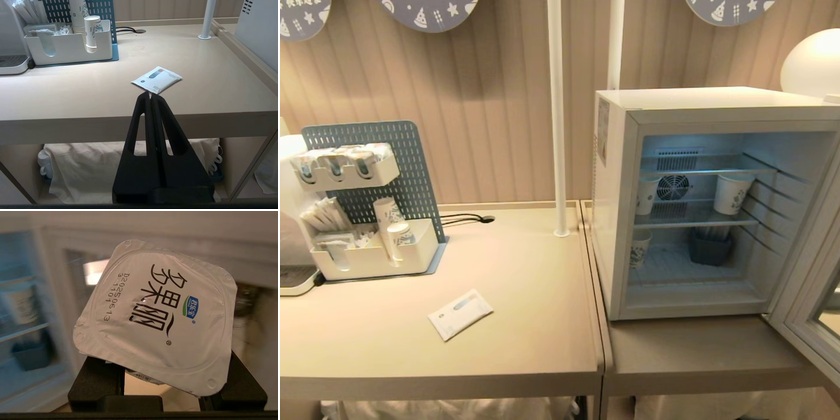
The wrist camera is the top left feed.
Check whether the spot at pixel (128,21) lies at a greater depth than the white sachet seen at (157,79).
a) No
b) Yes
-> b
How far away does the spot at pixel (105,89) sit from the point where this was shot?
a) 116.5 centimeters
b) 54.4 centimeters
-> b
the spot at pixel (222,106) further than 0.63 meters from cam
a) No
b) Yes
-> a
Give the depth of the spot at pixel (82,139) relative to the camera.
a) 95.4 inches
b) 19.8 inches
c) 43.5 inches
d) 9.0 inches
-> b
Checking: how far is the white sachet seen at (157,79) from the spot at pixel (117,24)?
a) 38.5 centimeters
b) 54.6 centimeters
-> b
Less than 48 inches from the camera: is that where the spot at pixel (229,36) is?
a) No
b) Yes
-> b
